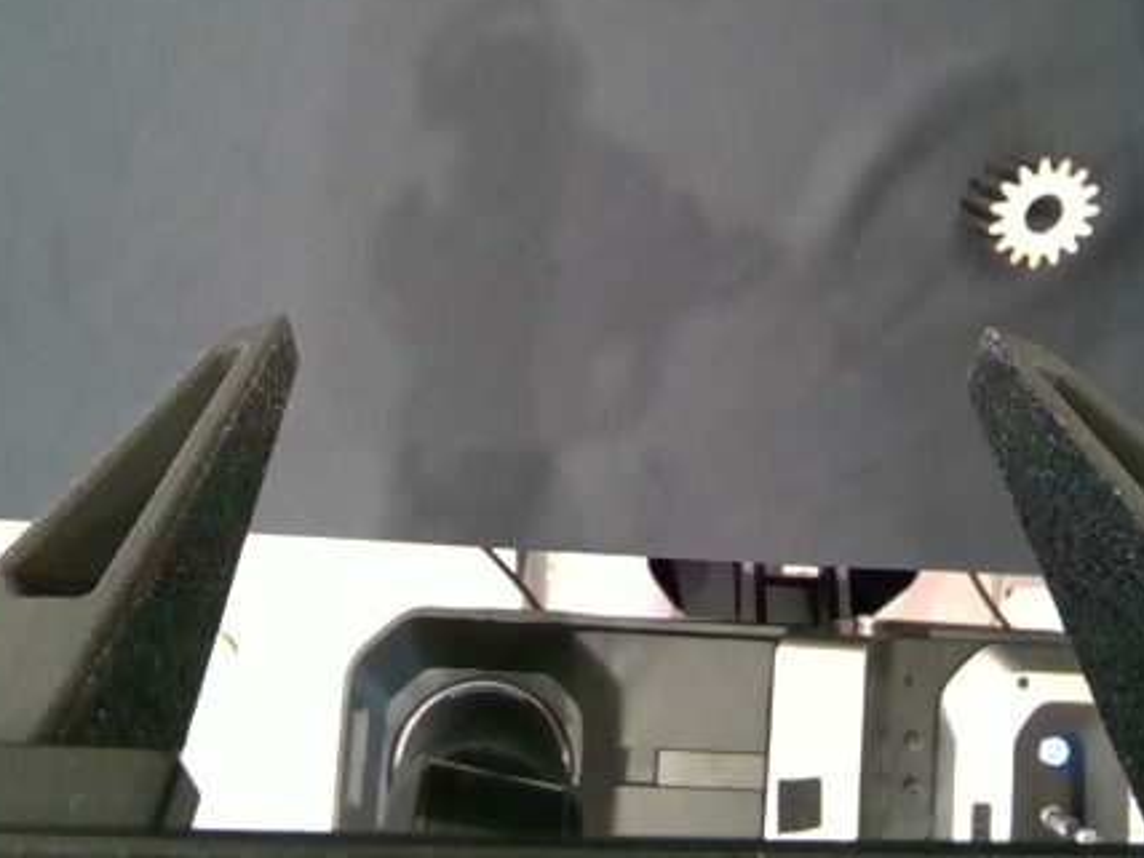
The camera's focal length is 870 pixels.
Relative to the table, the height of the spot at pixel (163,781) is 11.8 inches.
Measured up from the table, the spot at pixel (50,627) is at 11.3 inches.
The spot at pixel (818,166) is 0.0 inches above the table.
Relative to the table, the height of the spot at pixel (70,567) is 10.9 inches.
